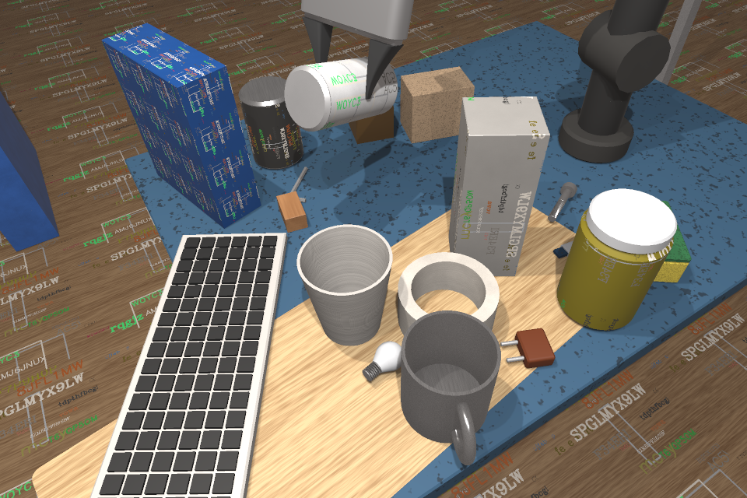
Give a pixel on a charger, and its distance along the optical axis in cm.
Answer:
(532,348), 52.4 cm

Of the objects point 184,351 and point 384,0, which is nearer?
point 384,0

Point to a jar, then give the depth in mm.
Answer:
(615, 257), 475 mm

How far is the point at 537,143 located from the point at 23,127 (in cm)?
218.2

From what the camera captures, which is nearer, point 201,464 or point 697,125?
point 201,464

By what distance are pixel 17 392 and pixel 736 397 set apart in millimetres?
1646

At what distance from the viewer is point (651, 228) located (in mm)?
471

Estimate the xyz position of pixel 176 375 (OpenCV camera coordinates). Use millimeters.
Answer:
(-194, 124, 518)

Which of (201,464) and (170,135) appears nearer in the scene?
(201,464)

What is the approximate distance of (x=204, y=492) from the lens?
0.438m

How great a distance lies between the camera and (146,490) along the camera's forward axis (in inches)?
17.35

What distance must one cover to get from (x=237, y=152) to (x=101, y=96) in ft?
6.155

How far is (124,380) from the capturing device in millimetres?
1252

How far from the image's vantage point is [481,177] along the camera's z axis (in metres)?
0.504

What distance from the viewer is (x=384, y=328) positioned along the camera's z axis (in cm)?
56.5

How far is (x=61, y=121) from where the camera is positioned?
2041mm

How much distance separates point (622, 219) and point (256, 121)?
46.5 centimetres

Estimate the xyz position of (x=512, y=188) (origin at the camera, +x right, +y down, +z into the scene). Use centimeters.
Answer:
(13.5, -5.9, 51.4)

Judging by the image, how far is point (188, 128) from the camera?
0.572 meters
